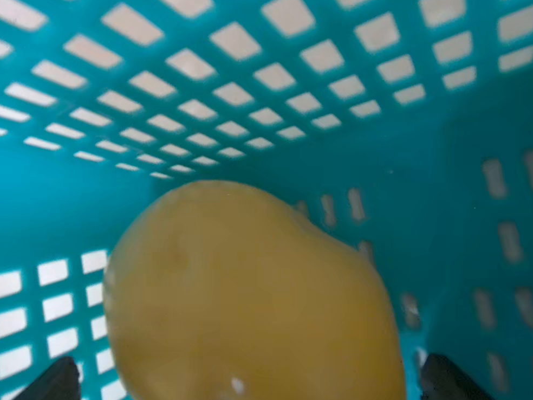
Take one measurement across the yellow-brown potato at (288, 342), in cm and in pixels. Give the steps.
Real size: about 7.1 cm
Opposite edges: (111, 342), (397, 342)
Size in the image = 397 - 111 = 286 px
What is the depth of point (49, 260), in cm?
11.9
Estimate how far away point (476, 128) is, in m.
0.094
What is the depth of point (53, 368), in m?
0.084
